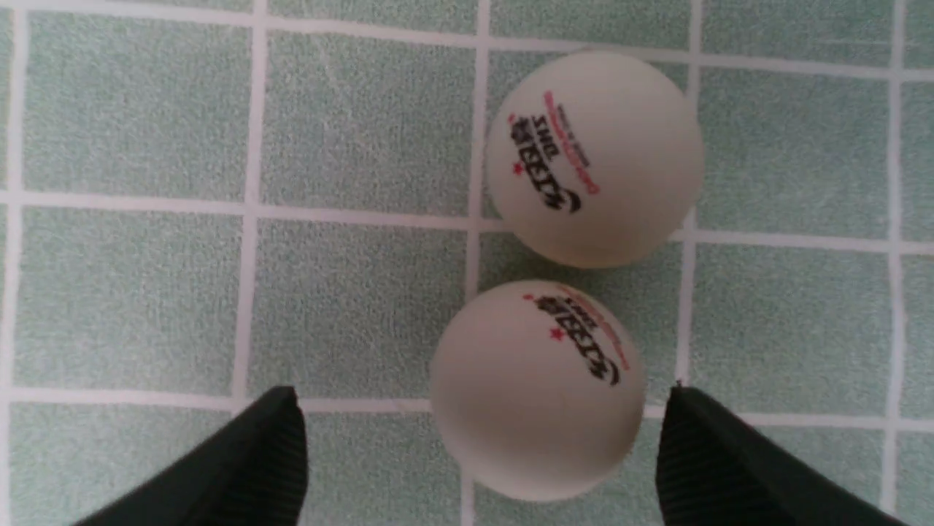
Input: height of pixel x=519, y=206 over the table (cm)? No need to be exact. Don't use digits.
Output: three centimetres
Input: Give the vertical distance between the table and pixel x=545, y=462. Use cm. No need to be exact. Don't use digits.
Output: three centimetres
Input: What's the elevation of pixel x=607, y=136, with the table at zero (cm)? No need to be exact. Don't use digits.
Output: four centimetres
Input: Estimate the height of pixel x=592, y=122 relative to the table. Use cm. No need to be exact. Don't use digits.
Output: four centimetres
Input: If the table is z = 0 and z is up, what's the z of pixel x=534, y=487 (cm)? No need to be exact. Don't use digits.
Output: three centimetres
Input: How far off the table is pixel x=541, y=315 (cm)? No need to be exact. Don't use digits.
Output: three centimetres
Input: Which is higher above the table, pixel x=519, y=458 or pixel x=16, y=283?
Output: pixel x=519, y=458
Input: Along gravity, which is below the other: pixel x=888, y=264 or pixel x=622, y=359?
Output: pixel x=888, y=264
